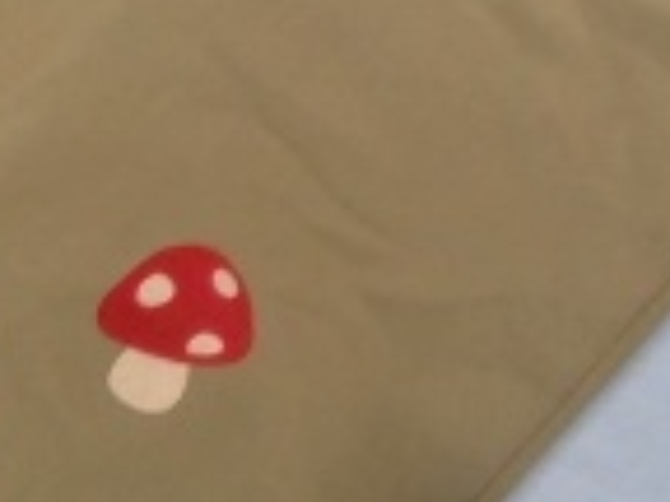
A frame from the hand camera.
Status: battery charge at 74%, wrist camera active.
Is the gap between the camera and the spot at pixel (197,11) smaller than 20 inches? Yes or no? Yes.
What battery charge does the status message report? 74%
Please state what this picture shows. The picture shows a close view of brown fabric bearing a printed red and cream mushroom, with a pale surface visible at the lower right.
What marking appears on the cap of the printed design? The red cap is marked with three pale spots.
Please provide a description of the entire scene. A piece of plain brown cloth with slight creases fills most of the view, and a small mushroom motif appears toward its lower left. The edge of the cloth runs diagonally across the lower right corner, beyond which a pale bluish-white surface is visible.
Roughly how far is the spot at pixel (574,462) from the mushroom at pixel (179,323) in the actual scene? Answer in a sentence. distance from the spot at pixel (574,462) to the mushroom at pixel (179,323) is roughly 2.5 inches
